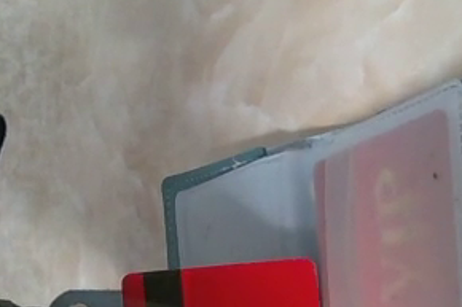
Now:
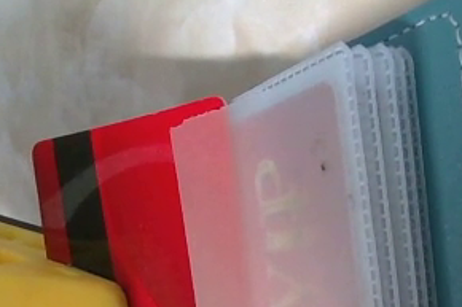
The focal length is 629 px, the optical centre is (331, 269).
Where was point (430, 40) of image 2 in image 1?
out of view
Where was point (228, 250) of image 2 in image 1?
[365, 240]
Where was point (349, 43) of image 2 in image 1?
out of view
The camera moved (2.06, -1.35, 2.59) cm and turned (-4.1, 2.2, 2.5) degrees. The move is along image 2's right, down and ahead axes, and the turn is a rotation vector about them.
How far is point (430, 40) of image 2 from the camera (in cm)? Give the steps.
In image 1: out of view, so can't triangulate
Depth ≈ 8.9 cm
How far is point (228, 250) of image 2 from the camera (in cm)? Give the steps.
In image 1: (365, 240)
Lens distortion: small
With the camera's turn undone = (365, 240) rotated by (4.1, -2.2, -2.5) degrees = (339, 194)
Disparity in x = 339 − 228 = 111 px
Pixels from centre = 339 − 331 = 8 px
Depth = (focal length × move right − pixels from centre × move ahead) ÷ disparity = (629 × 2.06 − 8 × 2.59) ÷ 111 = (1295.74 − 20.72) ÷ 111 = 1275.02 ÷ 111 = 11.5 cm
